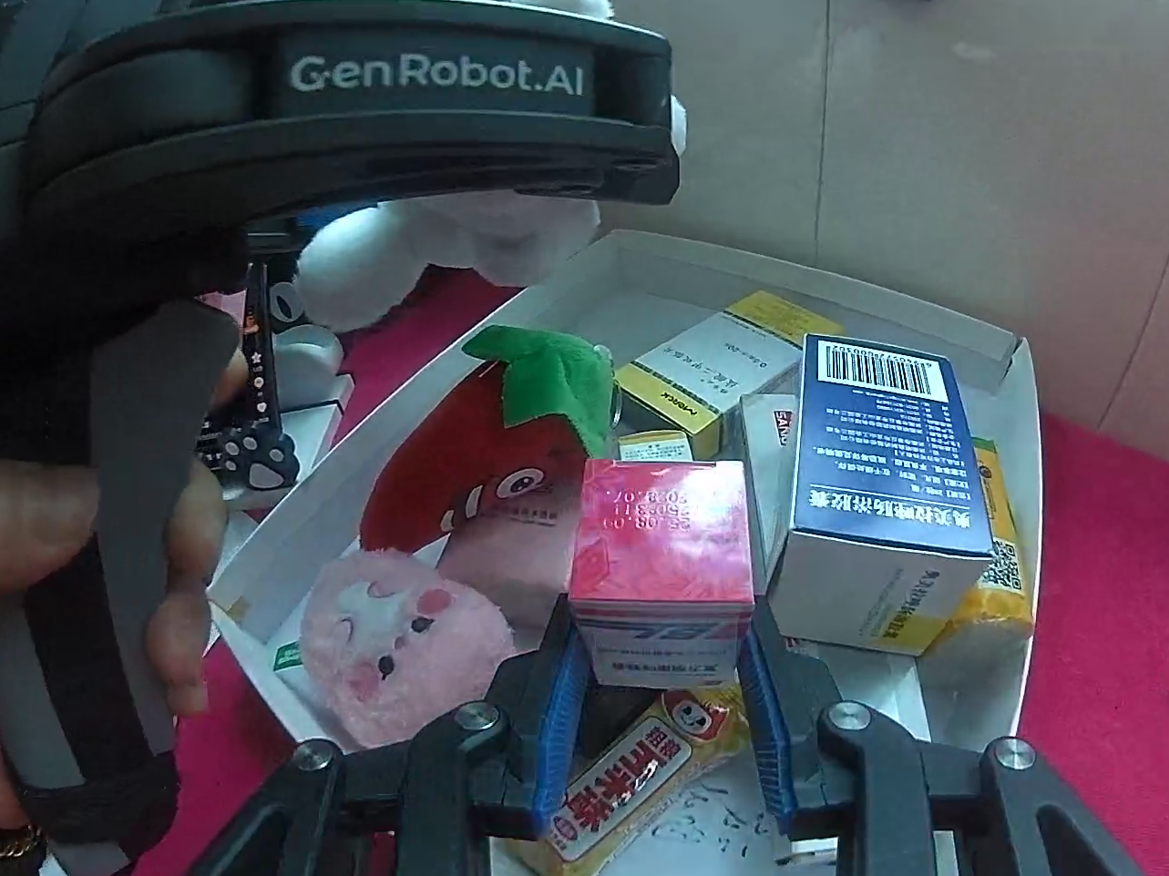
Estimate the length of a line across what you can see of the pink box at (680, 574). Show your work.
Physical size ≈ 3.2 cm
Endpoints: (571, 573), (752, 575)
Size in pixels = √((752 - 571)² + (575 - 573)²) = 181 px
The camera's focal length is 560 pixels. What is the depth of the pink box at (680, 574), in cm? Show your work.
Distance = focal length · physical size / size in pixels = 560 · 3.2 / 181 = 9.9 cm
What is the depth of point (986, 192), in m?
0.222
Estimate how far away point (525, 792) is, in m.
0.068
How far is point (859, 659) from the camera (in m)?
0.147
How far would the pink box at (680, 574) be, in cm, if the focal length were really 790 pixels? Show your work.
Distance = focal length · physical size / size in pixels = 790 · 3.2 / 181 = 14.0 cm
